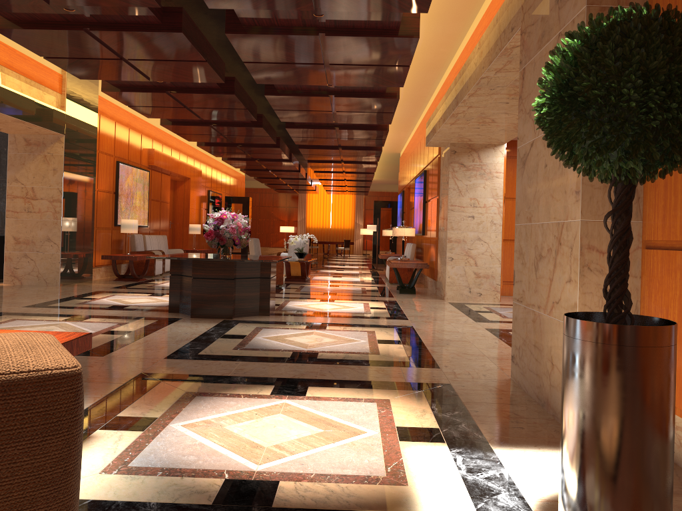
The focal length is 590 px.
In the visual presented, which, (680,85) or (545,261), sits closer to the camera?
(680,85)

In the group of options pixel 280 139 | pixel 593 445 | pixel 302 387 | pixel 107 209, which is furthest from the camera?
pixel 280 139

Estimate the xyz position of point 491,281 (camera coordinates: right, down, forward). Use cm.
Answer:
(259, 85, 1019)

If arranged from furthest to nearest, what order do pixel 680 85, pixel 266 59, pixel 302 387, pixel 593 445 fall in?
1. pixel 266 59
2. pixel 302 387
3. pixel 593 445
4. pixel 680 85

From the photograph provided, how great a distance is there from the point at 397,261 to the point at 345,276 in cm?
416

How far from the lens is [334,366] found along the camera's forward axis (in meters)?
4.79

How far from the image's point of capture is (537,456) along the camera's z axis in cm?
293

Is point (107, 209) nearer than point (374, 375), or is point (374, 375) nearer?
point (374, 375)

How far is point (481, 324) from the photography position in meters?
7.46

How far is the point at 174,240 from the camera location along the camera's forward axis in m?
18.5

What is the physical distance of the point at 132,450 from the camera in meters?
2.85

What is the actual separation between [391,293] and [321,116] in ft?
11.8

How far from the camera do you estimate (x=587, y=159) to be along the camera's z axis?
2160 millimetres

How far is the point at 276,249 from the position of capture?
35.0 m

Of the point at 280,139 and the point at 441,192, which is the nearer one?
the point at 441,192

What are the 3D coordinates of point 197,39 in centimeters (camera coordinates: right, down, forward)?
(-176, -235, 722)

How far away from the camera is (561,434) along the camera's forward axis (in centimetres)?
228

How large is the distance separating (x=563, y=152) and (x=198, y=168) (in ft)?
59.6

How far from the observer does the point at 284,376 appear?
4.40 meters

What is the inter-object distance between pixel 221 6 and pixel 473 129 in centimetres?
449

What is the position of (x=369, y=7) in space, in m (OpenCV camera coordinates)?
(0.27, -2.17, 5.70)

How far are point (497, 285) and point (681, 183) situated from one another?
7506 mm

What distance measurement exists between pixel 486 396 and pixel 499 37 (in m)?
3.16
